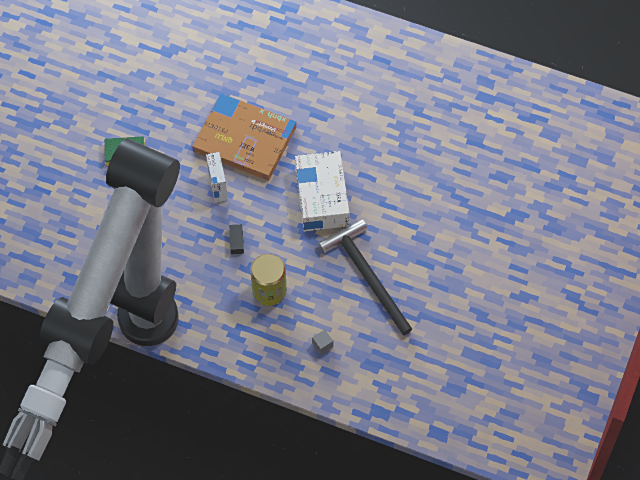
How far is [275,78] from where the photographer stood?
402.0 cm

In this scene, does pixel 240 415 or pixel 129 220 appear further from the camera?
pixel 240 415

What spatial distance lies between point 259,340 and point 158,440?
69.5cm

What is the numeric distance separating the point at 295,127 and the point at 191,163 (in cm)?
24.7

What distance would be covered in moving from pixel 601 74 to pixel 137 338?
1.699m

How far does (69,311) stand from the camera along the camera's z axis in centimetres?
333.7

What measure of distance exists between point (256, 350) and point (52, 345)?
1.756 feet

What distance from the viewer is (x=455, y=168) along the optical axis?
391.2cm

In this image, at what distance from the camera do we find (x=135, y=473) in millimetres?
4271

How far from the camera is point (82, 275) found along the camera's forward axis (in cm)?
333.0

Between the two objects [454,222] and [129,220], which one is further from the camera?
[454,222]

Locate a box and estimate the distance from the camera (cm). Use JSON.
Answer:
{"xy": [217, 177], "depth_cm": 380.7}

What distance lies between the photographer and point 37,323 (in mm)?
4451

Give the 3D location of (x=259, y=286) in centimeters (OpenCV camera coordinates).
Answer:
(-12.7, 9.7, 368.5)

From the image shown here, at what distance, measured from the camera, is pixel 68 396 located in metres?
4.362

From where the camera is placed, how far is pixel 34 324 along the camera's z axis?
14.599ft

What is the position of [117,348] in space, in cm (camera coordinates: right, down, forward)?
(-50.8, 27.2, 441.9)

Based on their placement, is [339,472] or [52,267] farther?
[339,472]
